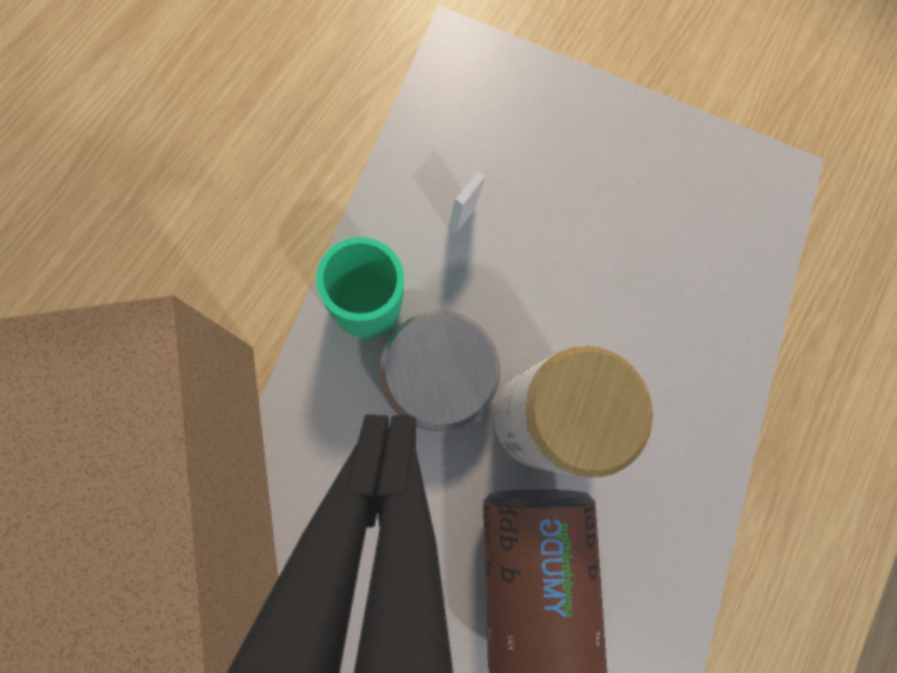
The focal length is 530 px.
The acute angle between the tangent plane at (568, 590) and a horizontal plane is 10 deg.
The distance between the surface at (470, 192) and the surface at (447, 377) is 13.1 centimetres.
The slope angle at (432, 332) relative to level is 0 deg.
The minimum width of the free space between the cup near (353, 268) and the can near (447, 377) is 0.6 centimetres.
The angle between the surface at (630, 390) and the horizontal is 0 deg.
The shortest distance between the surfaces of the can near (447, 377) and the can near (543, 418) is 0.6 centimetres.
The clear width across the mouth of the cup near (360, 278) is 4.7 centimetres.
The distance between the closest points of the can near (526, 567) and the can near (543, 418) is 1.4 centimetres.
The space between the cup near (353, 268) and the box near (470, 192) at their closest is 6.1 centimetres.
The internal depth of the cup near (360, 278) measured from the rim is 6.2 centimetres.
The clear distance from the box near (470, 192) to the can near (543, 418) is 12.2 centimetres.
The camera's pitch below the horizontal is 78 deg.
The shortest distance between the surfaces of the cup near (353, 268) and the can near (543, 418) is 9.4 centimetres.
